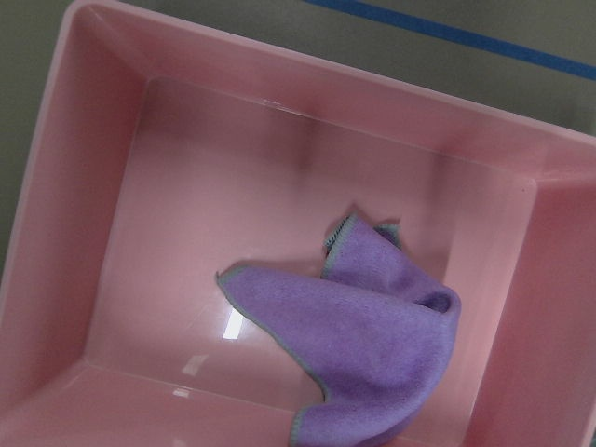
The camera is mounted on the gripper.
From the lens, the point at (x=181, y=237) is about 12.5 in away.
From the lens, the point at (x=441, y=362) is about 10.6 in away.
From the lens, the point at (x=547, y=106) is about 12.7 in away.
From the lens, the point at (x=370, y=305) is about 10.9 in away.
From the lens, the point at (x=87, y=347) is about 12.6 in away.
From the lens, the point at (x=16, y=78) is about 12.1 in away.
